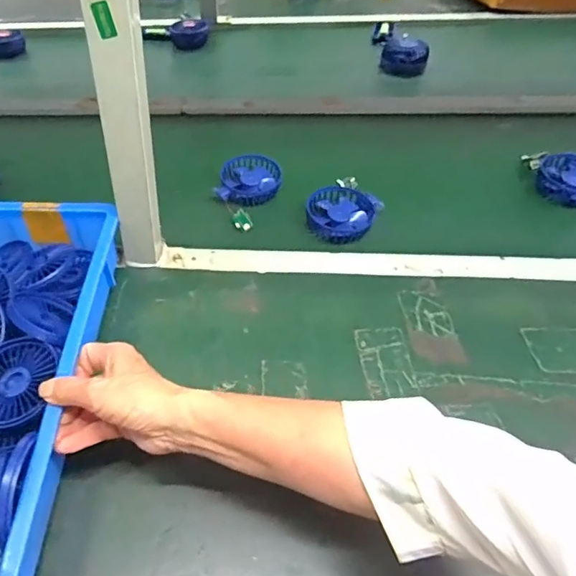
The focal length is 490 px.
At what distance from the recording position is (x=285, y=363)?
533 millimetres

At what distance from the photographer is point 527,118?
3.078 ft

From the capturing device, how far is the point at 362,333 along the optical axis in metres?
0.56

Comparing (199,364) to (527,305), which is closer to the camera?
(199,364)

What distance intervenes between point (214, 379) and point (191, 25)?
33.66 inches

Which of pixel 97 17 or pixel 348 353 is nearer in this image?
pixel 97 17

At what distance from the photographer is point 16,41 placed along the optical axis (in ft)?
3.08

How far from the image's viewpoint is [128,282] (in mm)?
567

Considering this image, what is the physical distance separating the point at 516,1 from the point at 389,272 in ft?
2.89

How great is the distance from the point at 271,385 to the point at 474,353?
0.703ft

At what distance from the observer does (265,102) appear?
0.87m

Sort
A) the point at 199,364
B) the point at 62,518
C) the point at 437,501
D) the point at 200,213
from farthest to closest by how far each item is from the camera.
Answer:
the point at 200,213 > the point at 199,364 > the point at 62,518 > the point at 437,501

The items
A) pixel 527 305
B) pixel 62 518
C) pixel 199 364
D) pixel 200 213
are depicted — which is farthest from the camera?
pixel 200 213

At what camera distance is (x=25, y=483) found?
353 millimetres

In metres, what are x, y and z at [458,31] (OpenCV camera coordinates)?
(0.385, -0.620, 1.221)

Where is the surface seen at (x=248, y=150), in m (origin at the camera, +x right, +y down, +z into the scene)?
(-0.083, -0.259, 0.893)

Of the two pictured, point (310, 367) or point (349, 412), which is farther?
point (310, 367)

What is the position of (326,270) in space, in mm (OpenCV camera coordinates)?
(36, -25, 621)

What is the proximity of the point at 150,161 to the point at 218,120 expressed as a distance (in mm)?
418

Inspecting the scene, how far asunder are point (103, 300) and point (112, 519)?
0.22 meters

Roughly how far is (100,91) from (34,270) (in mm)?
227

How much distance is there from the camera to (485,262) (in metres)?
0.66

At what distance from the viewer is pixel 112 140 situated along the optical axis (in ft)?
1.45
